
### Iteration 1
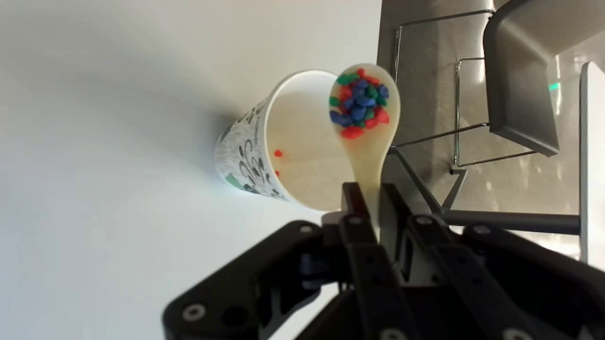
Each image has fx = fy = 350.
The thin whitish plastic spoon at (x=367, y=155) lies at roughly 170 mm from the camera.
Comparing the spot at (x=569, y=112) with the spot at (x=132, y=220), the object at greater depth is the spot at (x=569, y=112).
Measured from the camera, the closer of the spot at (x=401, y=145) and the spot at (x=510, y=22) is the spot at (x=510, y=22).

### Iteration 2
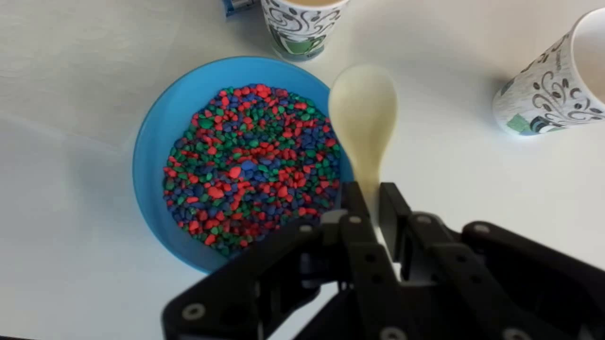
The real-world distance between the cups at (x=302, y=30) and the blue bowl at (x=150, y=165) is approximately 160 mm.
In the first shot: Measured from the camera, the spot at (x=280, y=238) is 115 mm away.
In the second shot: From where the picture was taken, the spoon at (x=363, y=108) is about 182 mm away.
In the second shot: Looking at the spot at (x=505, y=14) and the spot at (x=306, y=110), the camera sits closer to the spot at (x=306, y=110).
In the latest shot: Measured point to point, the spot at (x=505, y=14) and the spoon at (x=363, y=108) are 318 mm apart.
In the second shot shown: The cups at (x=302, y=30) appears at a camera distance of 278 mm.
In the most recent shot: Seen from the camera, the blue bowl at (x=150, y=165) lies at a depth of 271 mm.
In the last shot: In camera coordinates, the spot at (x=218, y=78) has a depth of 289 mm.
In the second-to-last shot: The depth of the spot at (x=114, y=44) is 251 mm.
